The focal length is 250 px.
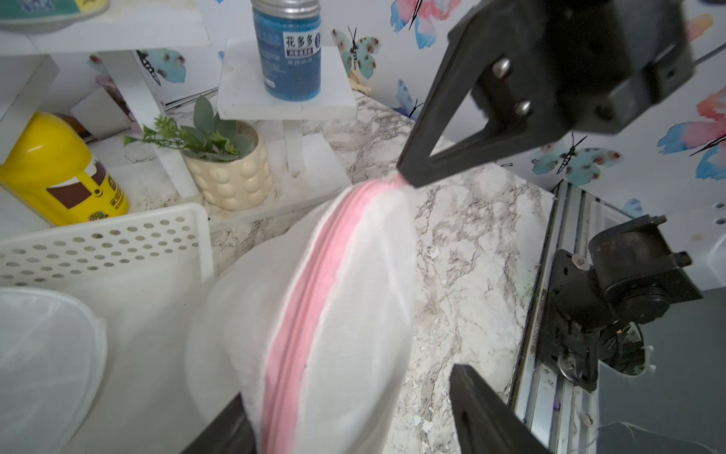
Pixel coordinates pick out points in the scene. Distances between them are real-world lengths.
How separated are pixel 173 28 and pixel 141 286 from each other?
259 millimetres

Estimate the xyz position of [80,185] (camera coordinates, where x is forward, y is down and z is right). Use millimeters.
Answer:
(269, -46, -303)

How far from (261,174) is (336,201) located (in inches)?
11.41

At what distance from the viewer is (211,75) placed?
1.801 feet

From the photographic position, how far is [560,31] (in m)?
0.098

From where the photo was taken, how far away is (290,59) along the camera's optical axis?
24.9cm

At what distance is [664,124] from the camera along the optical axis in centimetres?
42.7

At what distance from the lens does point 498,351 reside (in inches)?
12.87

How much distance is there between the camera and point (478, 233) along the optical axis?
434mm

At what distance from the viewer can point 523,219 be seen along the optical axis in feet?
1.539

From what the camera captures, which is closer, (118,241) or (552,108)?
(552,108)

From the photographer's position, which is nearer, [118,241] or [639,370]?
[118,241]

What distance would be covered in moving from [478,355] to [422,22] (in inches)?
22.97

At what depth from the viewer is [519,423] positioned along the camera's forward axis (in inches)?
2.60

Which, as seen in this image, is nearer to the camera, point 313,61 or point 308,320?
point 308,320

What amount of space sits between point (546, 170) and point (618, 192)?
0.427 ft

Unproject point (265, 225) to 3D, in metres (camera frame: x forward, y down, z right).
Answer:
(0.377, -0.008, -0.149)
